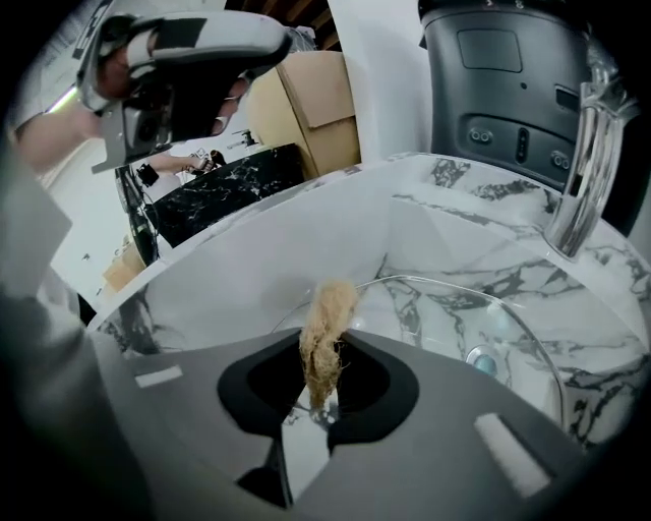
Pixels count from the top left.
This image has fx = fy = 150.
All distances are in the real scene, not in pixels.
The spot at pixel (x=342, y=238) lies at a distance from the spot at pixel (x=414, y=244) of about 0.099 m.
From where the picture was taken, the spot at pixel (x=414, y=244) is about 0.177 m away.
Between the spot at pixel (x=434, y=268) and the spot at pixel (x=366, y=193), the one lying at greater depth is the spot at pixel (x=434, y=268).
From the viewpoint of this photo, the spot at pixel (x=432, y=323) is 0.168 m away.
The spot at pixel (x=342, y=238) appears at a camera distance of 0.152 m.
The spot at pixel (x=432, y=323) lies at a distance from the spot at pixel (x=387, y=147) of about 0.570 m.
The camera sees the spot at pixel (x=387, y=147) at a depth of 0.463 m.
